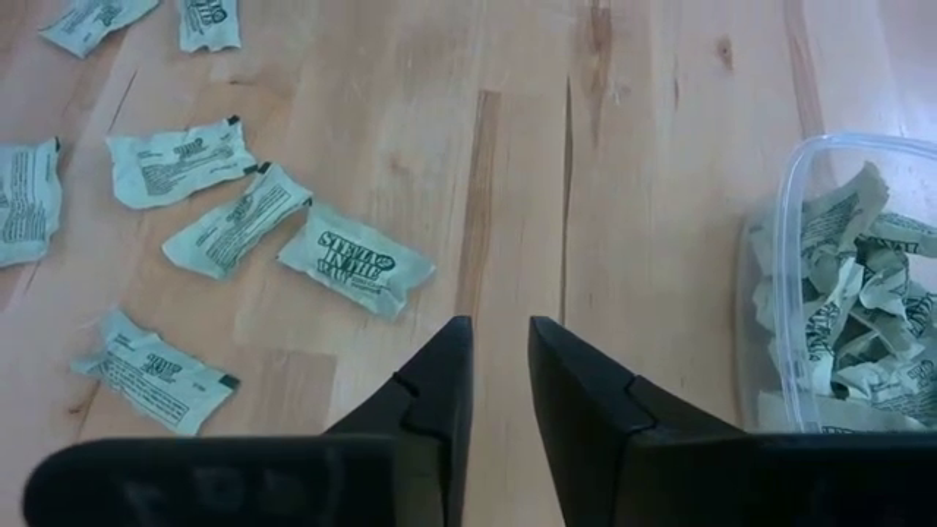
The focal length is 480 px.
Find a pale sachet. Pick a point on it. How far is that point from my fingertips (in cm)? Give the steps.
Where the fingertips would meet: at (511, 343), depth ≈ 10.9 cm
Pale sachet: at (170, 163), depth ≈ 20.7 cm
Ahead = object depth − fingertip depth = 20.7 − 10.9 = 9.8 cm
Right of the fingertips ≈ -13.9 cm
Down from the fingertips ≈ -6.2 cm
Straight-line distance = √(ahead² + right² + down²) = √(9.8² + (-13.9)² + (-6.2)²) = 18.1 cm
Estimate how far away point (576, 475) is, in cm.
8.0
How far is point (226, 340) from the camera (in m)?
0.187
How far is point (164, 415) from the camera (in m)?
0.173
